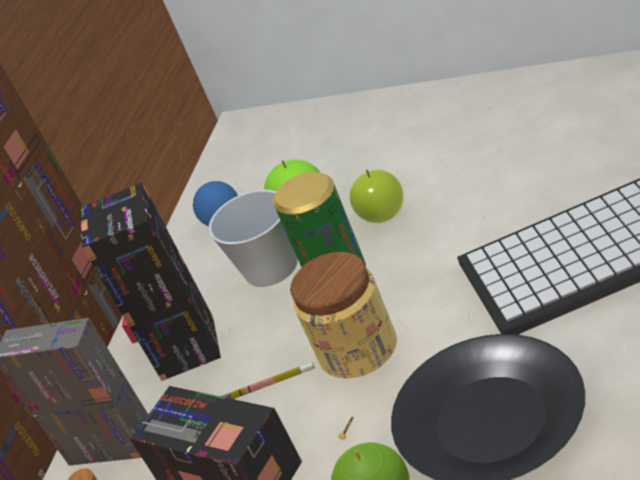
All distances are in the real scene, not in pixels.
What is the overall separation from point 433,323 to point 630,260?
20.0 cm

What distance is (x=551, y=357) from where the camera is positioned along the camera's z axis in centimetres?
103.9

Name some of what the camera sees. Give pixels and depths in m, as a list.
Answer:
- cup (259, 252): 1.237 m

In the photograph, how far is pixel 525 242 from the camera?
46.18 inches

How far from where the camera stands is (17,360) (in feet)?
3.490

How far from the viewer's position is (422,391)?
1.063 meters

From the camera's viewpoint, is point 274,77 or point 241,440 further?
point 274,77

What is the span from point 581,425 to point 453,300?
0.218 metres

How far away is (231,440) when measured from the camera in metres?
1.004

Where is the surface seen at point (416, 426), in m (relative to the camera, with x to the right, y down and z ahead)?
(0.087, 0.168, 1.036)

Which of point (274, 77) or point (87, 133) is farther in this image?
point (87, 133)

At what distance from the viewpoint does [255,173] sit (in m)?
1.462

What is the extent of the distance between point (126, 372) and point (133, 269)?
167 mm

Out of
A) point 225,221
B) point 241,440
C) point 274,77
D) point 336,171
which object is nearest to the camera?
point 241,440

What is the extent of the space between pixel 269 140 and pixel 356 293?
48.9cm

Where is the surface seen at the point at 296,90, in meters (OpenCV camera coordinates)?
(-0.032, -0.202, 1.555)

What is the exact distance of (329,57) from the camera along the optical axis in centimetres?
150.7

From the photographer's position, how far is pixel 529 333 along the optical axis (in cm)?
109.5
